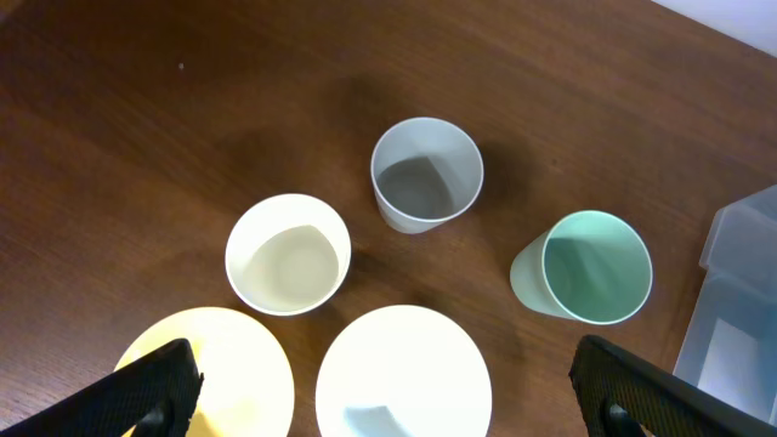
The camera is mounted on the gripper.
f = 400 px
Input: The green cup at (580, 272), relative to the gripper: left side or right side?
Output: Right.
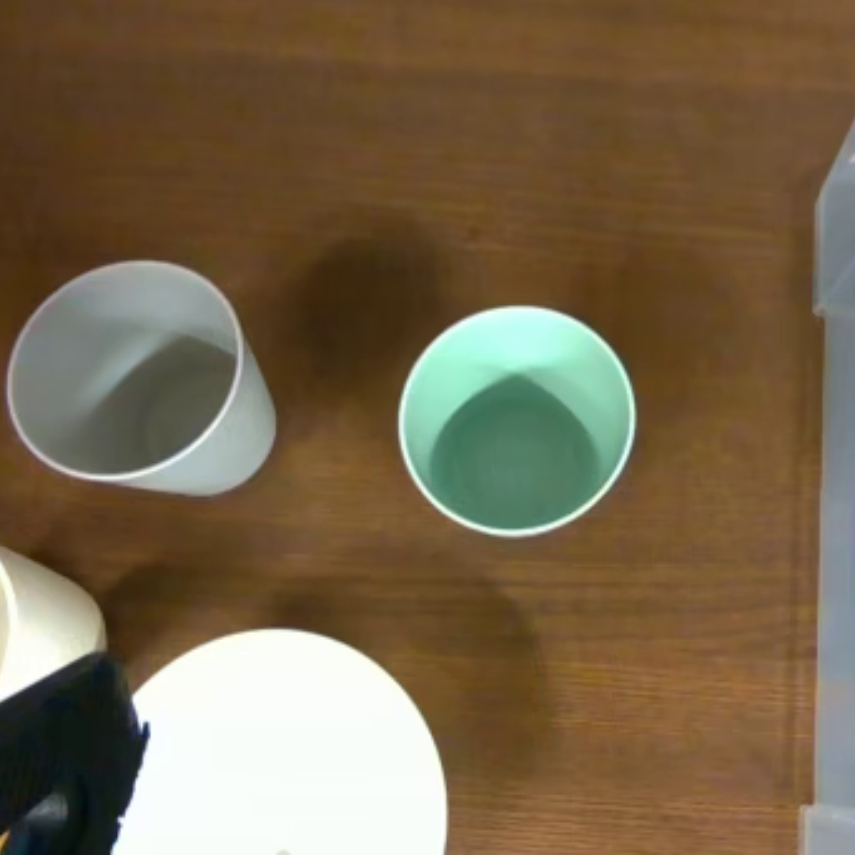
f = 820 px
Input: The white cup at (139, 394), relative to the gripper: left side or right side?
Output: Left.
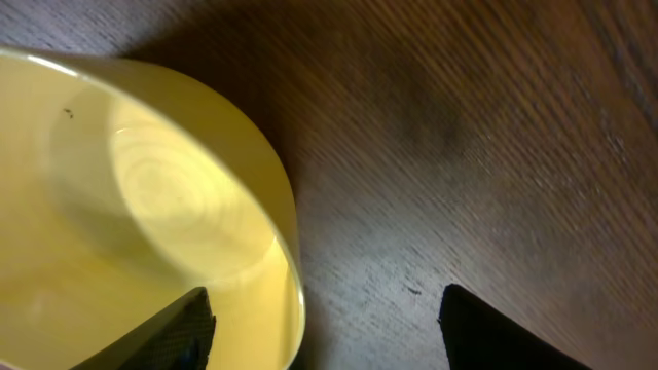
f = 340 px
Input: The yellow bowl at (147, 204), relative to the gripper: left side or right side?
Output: Left.
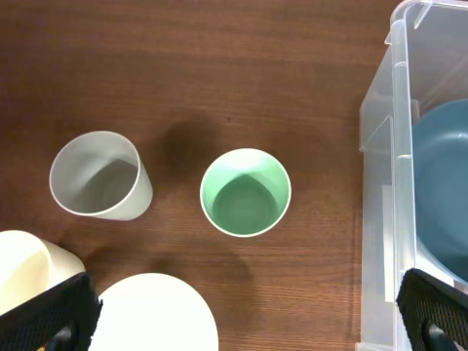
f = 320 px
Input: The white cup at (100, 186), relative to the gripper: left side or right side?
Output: Left.
